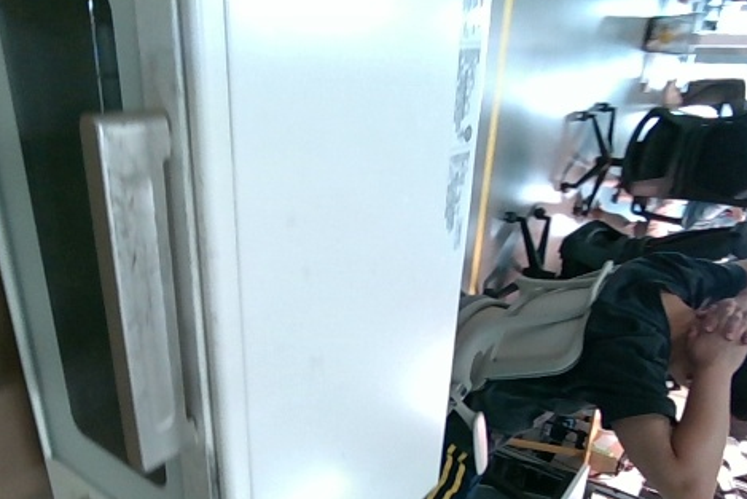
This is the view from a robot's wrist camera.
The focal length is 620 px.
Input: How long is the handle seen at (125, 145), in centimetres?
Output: 13.4 cm
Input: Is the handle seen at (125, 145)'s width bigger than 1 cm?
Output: Yes
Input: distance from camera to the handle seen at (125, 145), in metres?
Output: 0.195 m
